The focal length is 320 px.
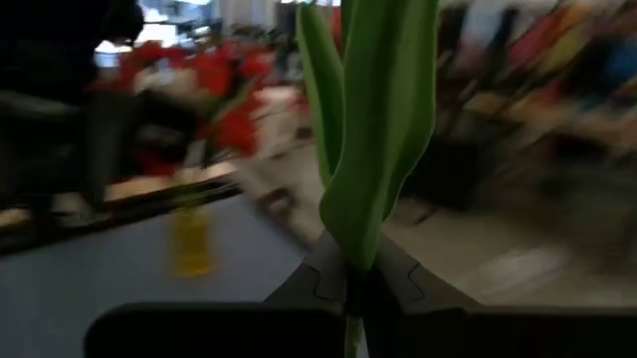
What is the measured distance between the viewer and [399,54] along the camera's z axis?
0.229ft

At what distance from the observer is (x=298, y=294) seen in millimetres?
61

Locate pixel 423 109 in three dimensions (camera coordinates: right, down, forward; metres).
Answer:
(0.027, -0.019, 0.084)

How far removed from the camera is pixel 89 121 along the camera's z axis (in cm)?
16.9

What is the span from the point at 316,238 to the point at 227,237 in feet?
0.553

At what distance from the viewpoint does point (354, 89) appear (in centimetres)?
7.2

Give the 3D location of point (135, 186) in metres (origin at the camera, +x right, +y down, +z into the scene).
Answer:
(-0.424, 0.012, 0.736)

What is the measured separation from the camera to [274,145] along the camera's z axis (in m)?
3.137

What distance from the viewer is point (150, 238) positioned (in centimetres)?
58.8

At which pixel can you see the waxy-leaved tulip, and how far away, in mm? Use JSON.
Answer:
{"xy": [367, 129], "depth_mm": 74}

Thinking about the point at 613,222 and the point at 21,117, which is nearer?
the point at 21,117

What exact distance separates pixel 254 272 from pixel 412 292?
1.672ft

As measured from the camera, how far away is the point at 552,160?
2360 millimetres

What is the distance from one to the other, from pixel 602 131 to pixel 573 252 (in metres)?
0.803

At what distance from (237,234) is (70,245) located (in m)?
0.279

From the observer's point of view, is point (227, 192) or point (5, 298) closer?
point (5, 298)

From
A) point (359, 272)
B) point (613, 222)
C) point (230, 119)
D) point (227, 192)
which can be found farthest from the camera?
point (613, 222)

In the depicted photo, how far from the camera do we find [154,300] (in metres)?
0.465
